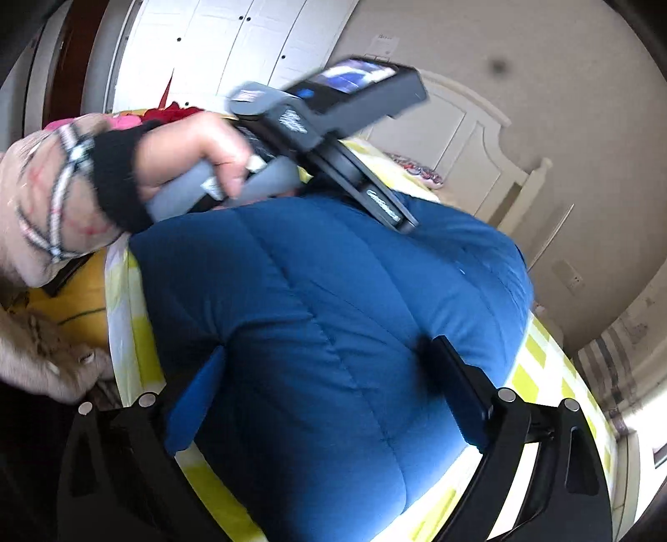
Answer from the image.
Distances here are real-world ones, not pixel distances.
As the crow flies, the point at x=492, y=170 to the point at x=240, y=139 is 1267 mm.
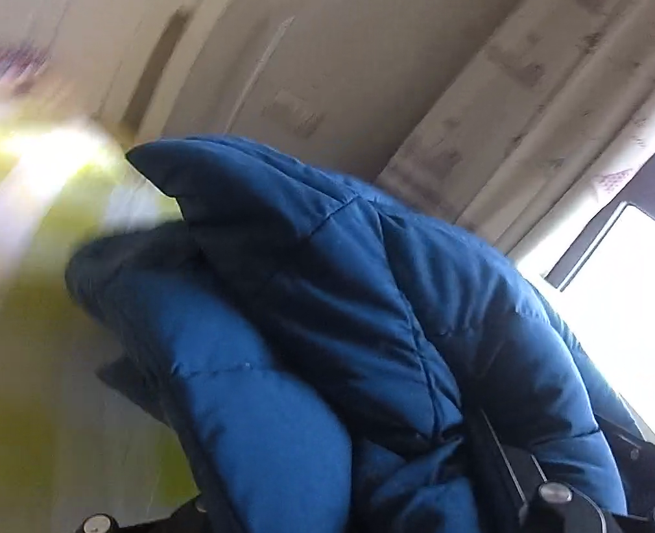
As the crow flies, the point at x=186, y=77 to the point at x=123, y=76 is 185 mm.
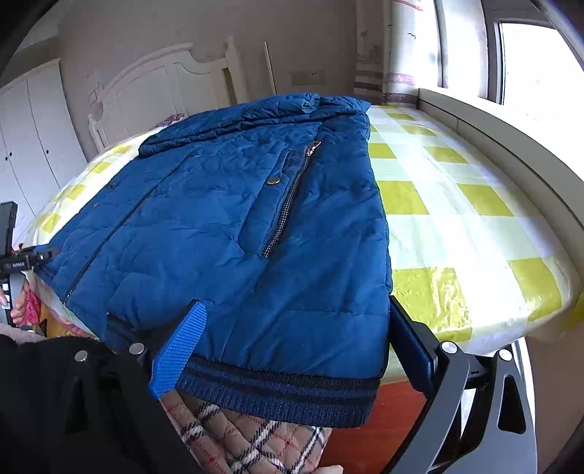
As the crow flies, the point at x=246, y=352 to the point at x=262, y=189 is 153 mm.
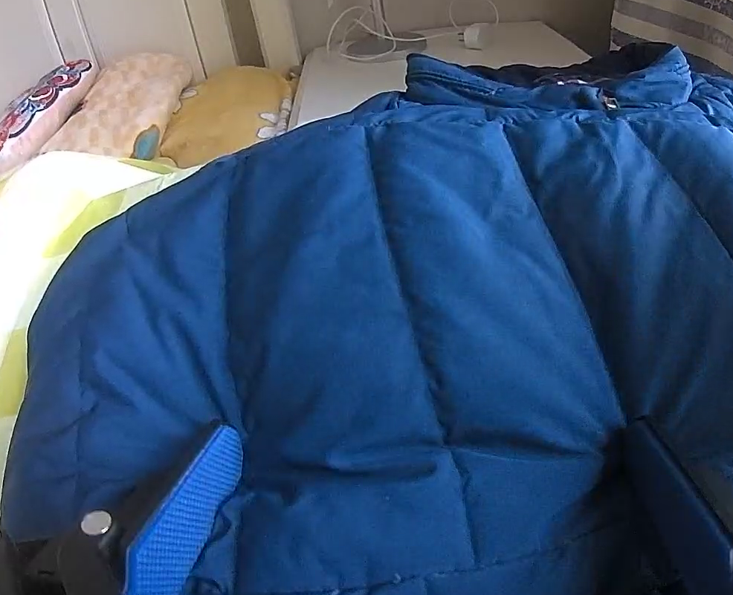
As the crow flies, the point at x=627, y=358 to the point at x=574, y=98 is 176 mm.
